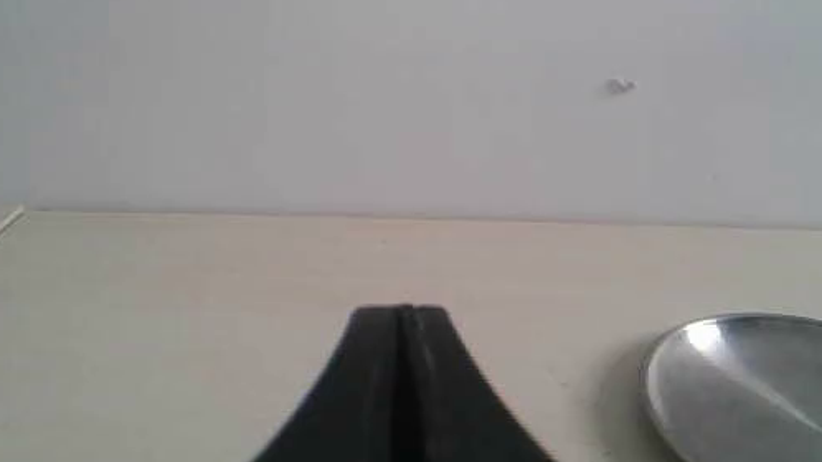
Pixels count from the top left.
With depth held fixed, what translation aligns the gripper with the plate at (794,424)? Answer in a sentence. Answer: Before approaching the plate at (794,424), the arm must first move 8.5 inches right and 8.9 inches down.
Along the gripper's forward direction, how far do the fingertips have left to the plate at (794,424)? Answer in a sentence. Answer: The forward offset of the plate at (794,424) from the gripper's fingertips along the gripper's pointing direction is 10.4 inches.
